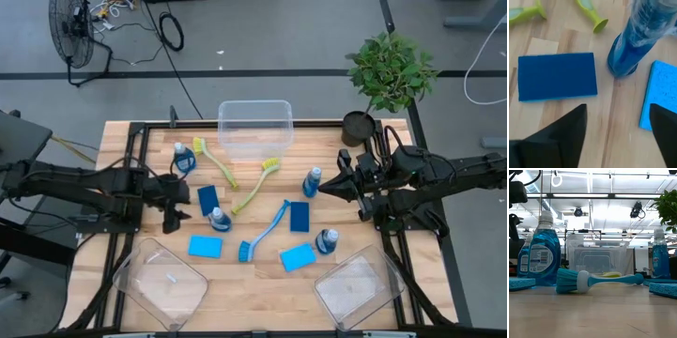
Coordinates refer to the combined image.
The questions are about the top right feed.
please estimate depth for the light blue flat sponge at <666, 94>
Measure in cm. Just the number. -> 22.1
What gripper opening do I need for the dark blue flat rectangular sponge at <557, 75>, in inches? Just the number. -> 2.5
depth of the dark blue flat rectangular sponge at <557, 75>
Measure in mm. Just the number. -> 210
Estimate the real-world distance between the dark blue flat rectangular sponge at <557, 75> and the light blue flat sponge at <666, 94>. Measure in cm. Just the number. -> 15.9
